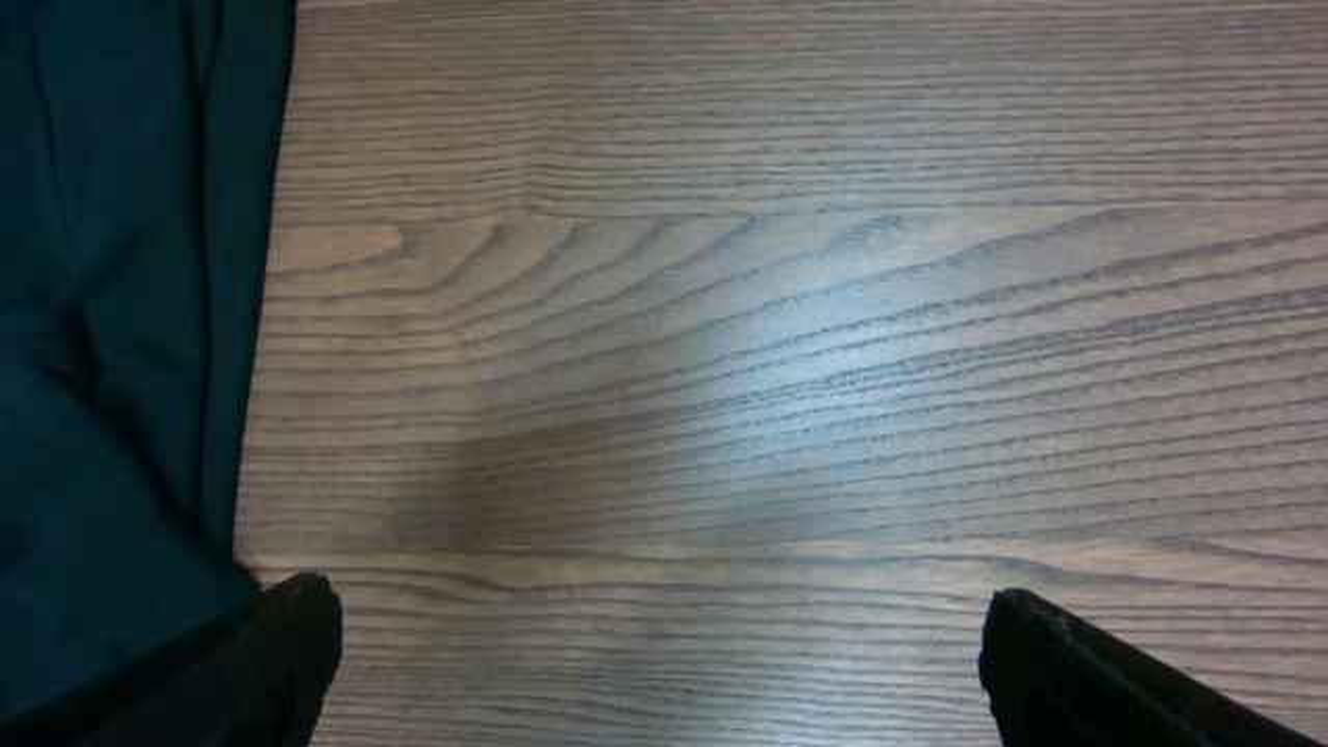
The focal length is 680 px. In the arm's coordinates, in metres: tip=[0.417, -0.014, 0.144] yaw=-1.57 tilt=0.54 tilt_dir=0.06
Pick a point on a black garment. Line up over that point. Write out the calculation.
Black garment: at (140, 79)
Where the gripper would land: (676, 502)
Gap right in the image ≈ -0.198 m
Gap up in the image ≈ 0.154 m
Image right, in the arm's axes = (cos(yaw), sin(yaw)) = (cos(-1.57), sin(-1.57)) = (0.001, -1.000)
Image up, in the arm's axes = (-sin(yaw), cos(yaw)) = (1.000, 0.001)
Move = gap right × image right + gap up × image up = -0.198 × (0.001, -1.000) + 0.154 × (1.000, 0.001) = (0.154, 0.198) m
Target = tip + move = (0.417, -0.014) + (0.154, 0.198) = (0.571, 0.184) m
Distance to move = √(0.154² + 0.198²) = 0.251 m
Lined up before moving (within 0.02 m)? 0.251 ≥ 0.02, so no
